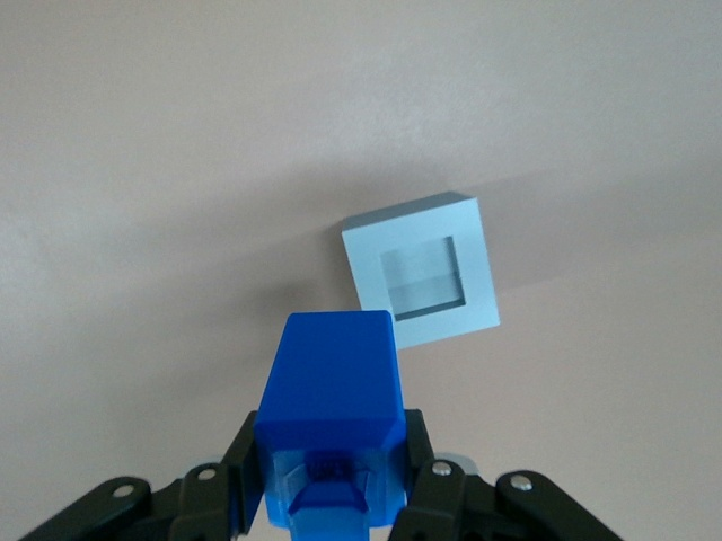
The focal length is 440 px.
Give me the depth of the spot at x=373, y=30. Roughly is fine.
33 cm

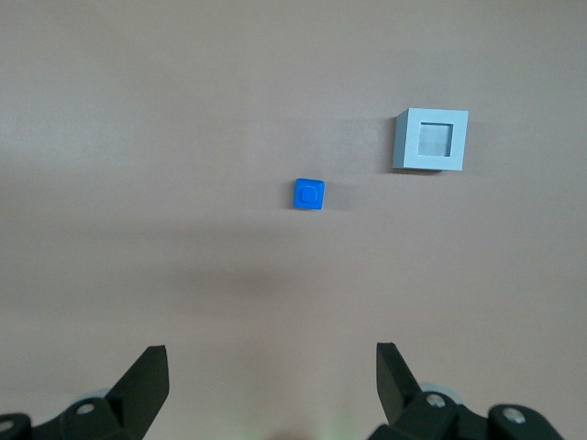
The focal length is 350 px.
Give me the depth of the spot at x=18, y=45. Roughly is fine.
62 cm

